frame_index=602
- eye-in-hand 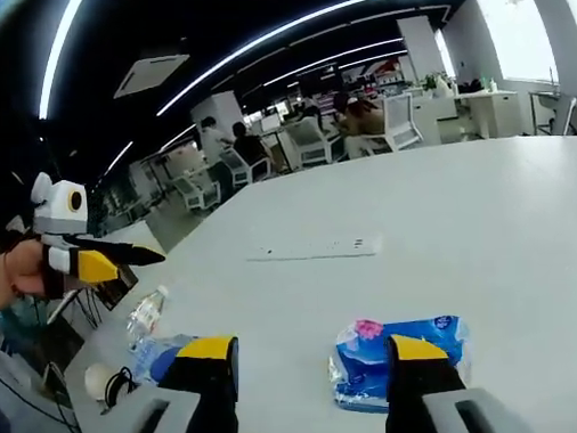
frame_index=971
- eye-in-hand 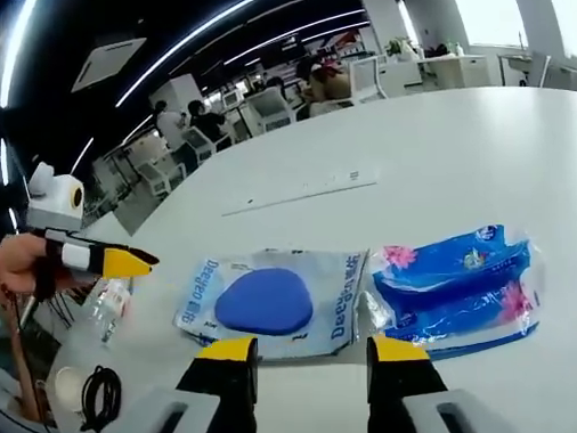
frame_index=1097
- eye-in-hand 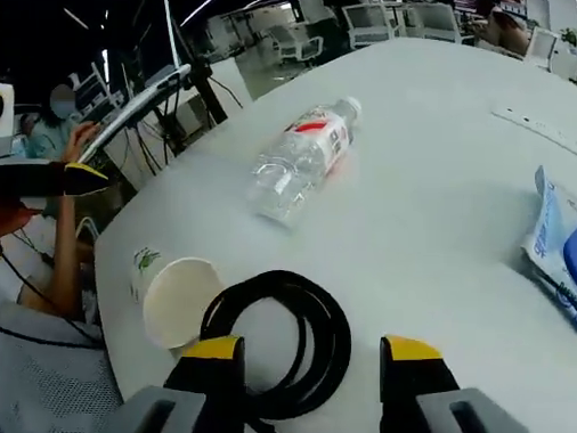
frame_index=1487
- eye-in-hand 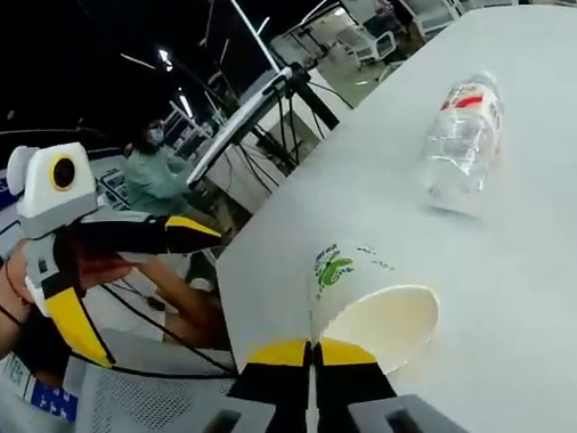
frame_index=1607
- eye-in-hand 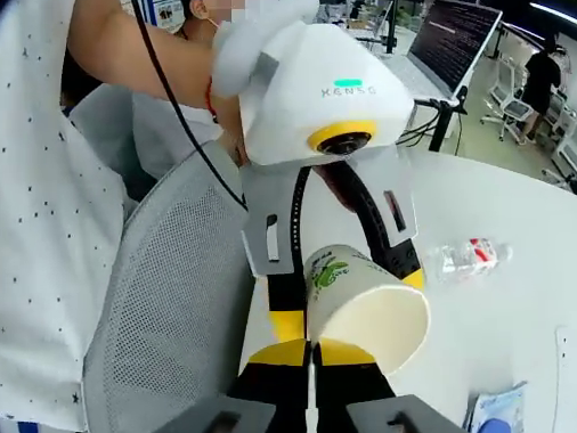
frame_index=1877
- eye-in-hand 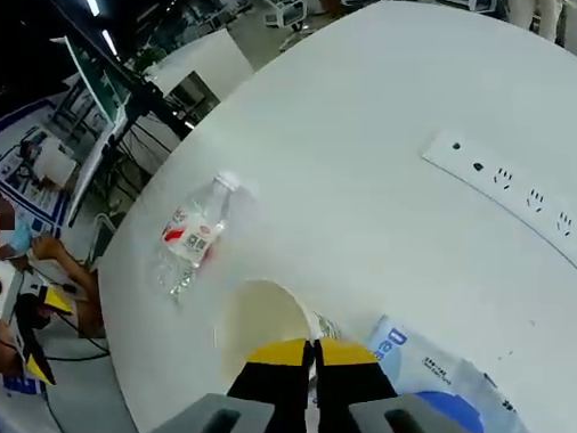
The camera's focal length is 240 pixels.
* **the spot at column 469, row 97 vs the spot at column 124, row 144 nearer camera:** spot at column 469, row 97
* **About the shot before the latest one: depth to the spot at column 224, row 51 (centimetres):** 7.0
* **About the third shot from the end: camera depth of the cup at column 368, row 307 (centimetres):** 9.8
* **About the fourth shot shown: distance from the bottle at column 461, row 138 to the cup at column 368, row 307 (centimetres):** 13.7
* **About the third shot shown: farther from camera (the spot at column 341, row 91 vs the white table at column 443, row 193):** spot at column 341, row 91
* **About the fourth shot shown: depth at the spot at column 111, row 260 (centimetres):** 16.8
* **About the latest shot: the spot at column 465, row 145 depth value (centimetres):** 19.9
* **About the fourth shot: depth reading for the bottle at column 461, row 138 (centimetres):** 13.5
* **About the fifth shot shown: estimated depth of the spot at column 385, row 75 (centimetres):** 6.9
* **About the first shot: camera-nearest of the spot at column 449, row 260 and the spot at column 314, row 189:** spot at column 449, row 260
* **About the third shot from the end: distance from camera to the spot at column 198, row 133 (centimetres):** 436.0
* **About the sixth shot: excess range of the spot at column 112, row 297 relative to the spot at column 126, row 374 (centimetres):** 10.4
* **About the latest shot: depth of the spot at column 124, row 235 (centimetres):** 44.6
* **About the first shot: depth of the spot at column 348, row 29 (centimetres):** 417.5
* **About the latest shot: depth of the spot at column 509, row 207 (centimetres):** 15.2
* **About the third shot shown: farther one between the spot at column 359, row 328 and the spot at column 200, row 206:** spot at column 200, row 206
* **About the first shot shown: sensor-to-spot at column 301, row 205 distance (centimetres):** 70.1
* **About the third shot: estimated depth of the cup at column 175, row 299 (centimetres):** 15.1
